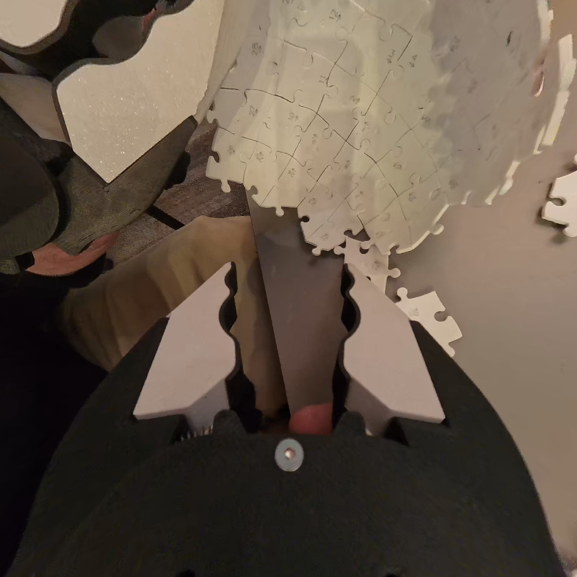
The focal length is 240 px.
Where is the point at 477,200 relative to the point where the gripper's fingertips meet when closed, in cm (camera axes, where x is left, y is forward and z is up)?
(-7.8, -5.2, 2.2)

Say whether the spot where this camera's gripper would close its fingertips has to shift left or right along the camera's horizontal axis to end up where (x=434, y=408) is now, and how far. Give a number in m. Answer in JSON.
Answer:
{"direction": "right", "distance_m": 0.037}

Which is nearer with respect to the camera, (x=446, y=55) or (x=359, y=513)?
(x=359, y=513)

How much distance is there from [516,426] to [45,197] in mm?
212

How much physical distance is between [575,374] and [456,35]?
0.495ft

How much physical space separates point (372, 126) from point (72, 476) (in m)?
0.191

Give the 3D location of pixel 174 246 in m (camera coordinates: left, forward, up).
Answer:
(0.104, 0.221, 0.038)

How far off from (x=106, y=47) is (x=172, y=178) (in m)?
0.047

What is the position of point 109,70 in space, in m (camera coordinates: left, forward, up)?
(0.058, 0.078, 0.070)

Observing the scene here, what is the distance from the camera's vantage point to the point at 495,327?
12.2 centimetres

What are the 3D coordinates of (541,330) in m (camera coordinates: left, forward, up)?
(-0.120, 0.115, -0.020)

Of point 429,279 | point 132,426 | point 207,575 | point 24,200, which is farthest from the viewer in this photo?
point 429,279

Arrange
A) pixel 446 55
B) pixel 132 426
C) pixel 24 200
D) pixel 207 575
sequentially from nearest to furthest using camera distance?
1. pixel 207 575
2. pixel 132 426
3. pixel 24 200
4. pixel 446 55

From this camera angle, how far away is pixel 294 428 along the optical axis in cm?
14.6

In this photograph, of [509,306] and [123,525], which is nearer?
[123,525]

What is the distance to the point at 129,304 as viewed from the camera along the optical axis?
21.0cm

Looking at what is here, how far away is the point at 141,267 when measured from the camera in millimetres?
223

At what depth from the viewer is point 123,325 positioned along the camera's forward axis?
20.3cm

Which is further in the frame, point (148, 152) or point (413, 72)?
point (413, 72)

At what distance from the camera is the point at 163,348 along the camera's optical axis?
0.078 metres

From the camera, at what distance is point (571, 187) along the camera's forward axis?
12.1cm

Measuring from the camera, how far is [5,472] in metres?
0.124

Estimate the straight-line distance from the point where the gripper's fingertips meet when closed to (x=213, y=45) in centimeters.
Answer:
10.1

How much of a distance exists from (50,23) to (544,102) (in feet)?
0.471

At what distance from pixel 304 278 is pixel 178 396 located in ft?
0.376

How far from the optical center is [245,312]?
0.660ft

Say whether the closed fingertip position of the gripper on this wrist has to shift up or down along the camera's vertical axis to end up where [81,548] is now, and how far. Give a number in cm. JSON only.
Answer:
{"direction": "down", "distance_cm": 5.6}
